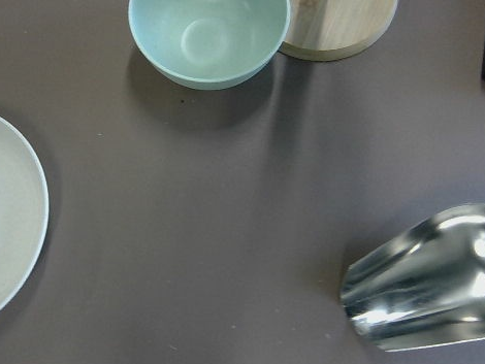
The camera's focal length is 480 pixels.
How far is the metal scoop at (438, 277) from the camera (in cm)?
35.8
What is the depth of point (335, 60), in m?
0.445
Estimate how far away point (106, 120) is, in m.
0.439
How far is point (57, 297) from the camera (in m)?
0.400
